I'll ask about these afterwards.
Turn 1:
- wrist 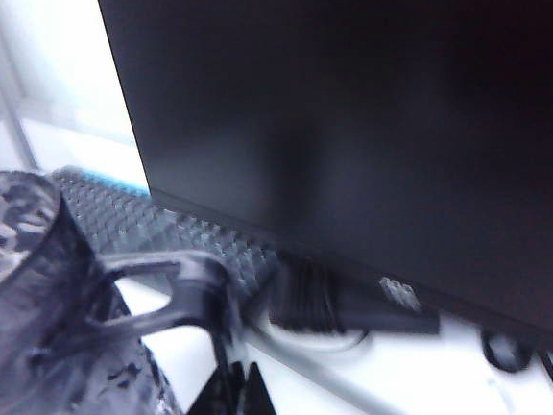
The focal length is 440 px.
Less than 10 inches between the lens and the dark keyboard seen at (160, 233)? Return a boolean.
False
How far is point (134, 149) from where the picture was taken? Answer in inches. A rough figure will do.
24
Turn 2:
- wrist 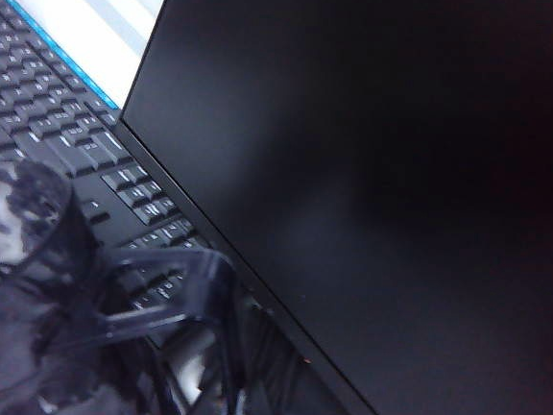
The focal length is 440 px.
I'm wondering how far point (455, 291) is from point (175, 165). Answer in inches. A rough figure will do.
7
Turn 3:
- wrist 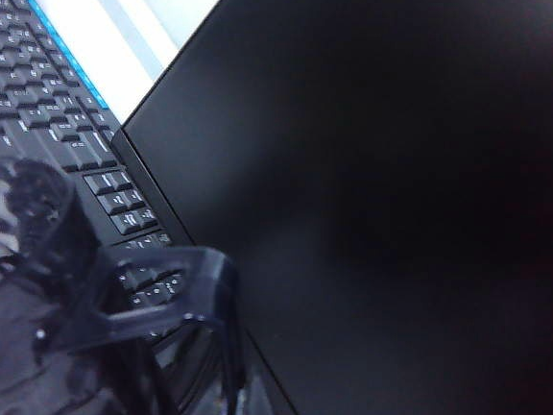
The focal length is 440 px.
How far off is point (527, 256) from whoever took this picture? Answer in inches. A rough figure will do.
7
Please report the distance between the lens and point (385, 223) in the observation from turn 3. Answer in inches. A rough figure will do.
8
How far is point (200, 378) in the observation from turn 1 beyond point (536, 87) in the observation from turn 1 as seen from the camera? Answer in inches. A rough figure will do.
7
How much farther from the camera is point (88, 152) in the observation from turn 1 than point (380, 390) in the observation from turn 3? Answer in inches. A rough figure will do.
18
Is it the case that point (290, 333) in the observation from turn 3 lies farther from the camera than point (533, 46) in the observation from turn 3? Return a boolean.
True
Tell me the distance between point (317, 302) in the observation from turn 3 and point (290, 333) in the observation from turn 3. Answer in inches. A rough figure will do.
1
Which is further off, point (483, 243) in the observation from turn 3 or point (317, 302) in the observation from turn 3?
point (317, 302) in the observation from turn 3
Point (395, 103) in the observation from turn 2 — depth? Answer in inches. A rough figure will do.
7
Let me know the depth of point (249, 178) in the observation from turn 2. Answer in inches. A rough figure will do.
9
